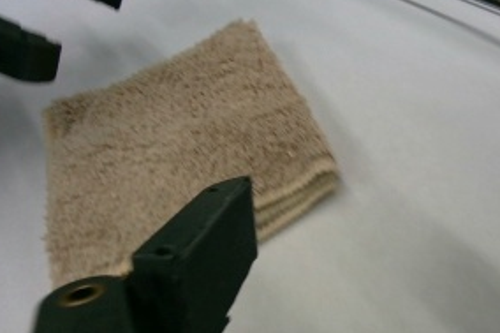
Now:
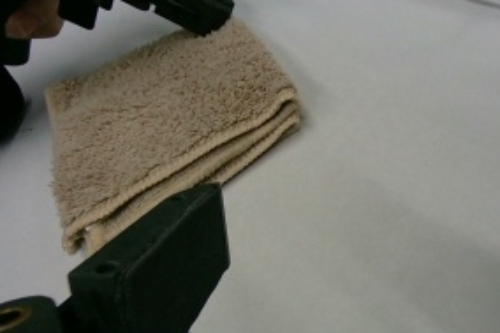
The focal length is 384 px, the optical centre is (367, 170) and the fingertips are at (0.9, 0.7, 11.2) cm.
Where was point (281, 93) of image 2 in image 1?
[317, 163]
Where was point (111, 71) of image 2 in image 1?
[119, 97]
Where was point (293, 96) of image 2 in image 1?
[330, 166]
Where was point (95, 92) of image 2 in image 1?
[100, 121]
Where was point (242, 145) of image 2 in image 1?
[270, 213]
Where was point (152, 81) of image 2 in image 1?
[165, 117]
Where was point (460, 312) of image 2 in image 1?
out of view
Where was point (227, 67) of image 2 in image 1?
[254, 112]
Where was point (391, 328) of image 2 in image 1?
out of view
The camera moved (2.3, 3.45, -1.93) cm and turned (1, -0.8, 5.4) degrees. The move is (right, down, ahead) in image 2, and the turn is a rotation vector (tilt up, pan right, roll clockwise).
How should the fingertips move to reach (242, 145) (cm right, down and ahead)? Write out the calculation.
Same point in image 1: (270, 213)
Lens distortion: small
With the camera's turn undone = (270, 213) rotated by (-1, 0.8, -5.4) degrees = (280, 228)
Shift in y = 228 - 145 = 83 px
Pixels from centre = 228 - 170 = 58 px
Depth = (focal length * move down - pixels from centre * move ahead) / shift = (384 * 3.45 - 58 * (-1.93)) / 83 = (1324.8 - (-111.94)) / 83 = 1436.74 / 83 = 17.3 cm
Right of the camera = (x - centre x) * depth / focal length = (242 - 367) * 17.3 / 384 = -5.6 cm
Down from the camera = (y - centre y) * depth / focal length = (145 - 170) * 17.3 / 384 = -1.1 cm
Offset = (right, down, depth) - fingertips = (-5.6, -1.1, 17.3) - (0.9, 0.7, 11.2) = (-6.5, -1.8, 6.1) cm
Would the fingertips close on that exact spot? no
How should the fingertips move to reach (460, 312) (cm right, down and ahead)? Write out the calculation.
Same point in image 1: out of view, so can't triangulate
Depth ≈ 12.6 cm
Right of the camera = (x - centre x) * depth / focal length = (460 - 367) * 12.6 / 384 = 3.1 cm
Down from the camera = (y - centre y) * depth / focal length = (312 - 170) * 12.6 / 384 = 4.7 cm
Offset = (right, down, depth) - fingertips = (3.1, 4.7, 12.6) - (0.9, 0.7, 11.2) = (2.2, 4.0, 1.4) cm
Would the fingertips close on that exact spot? no
